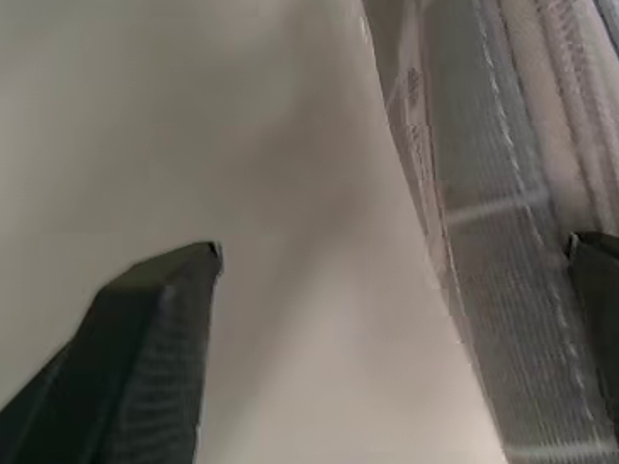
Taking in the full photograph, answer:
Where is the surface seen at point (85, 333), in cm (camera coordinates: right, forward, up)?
(-2.3, 7.2, -1.1)

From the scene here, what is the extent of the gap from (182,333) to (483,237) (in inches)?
1.97

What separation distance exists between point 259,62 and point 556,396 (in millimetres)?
139

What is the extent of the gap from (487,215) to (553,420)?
1.28 inches

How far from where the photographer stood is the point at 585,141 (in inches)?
3.68

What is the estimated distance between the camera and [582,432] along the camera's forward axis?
0.308 feet

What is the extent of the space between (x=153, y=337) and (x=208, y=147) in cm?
11.1

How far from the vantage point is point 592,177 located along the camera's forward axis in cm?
9.3

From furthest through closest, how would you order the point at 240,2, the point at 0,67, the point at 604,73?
the point at 240,2 → the point at 0,67 → the point at 604,73

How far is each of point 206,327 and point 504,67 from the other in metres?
0.06

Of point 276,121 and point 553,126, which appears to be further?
point 276,121

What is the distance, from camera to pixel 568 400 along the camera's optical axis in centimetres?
9.5

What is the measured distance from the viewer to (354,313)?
7.10 inches

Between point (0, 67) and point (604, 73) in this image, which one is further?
point (0, 67)

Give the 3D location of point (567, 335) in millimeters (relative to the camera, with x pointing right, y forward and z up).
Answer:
(37, 95, -15)

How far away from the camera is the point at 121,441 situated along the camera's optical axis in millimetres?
64

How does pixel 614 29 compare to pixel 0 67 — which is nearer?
pixel 614 29

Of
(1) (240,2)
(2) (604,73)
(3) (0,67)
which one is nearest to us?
(2) (604,73)

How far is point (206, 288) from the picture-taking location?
0.309ft

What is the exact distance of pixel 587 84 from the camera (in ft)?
0.31

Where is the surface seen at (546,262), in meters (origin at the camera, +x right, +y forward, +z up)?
(0.035, 0.097, -0.005)

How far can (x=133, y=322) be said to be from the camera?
2.88 inches
